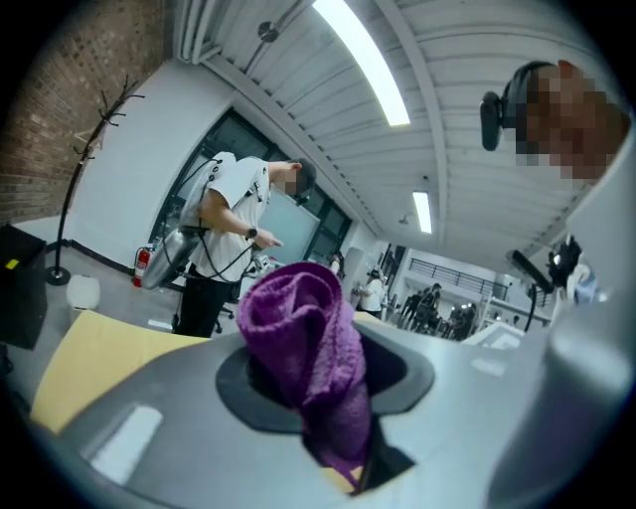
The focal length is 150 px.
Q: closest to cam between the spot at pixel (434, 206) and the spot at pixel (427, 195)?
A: spot at pixel (427, 195)
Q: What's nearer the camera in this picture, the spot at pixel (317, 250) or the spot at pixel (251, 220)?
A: spot at pixel (251, 220)
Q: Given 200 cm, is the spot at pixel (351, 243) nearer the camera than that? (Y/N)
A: N
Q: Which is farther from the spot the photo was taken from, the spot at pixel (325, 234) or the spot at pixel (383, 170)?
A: spot at pixel (325, 234)
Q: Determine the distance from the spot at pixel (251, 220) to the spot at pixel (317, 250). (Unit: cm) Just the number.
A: 277
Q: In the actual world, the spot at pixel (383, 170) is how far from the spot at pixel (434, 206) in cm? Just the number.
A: 114
